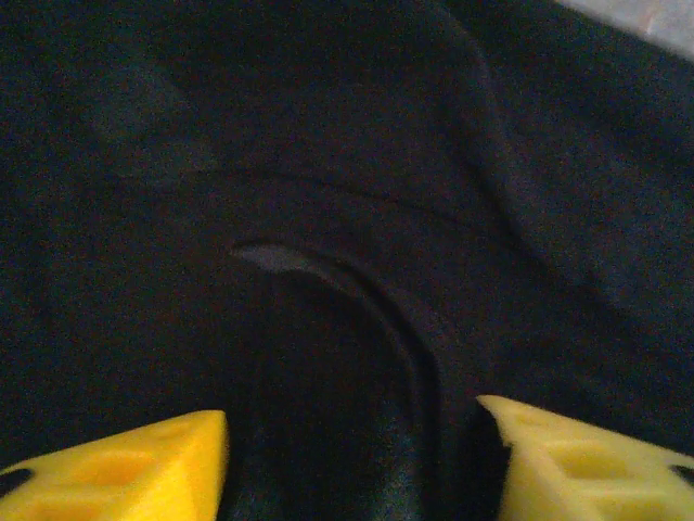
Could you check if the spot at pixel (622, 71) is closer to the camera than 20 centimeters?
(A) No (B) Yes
(B) Yes
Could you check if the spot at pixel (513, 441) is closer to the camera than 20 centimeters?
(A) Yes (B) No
(A) Yes
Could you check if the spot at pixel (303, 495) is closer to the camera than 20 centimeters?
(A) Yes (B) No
(A) Yes
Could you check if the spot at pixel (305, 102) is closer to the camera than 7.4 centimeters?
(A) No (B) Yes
(A) No
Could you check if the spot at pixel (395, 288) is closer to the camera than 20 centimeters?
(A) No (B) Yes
(B) Yes
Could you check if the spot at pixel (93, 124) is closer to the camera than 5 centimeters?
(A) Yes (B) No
(B) No
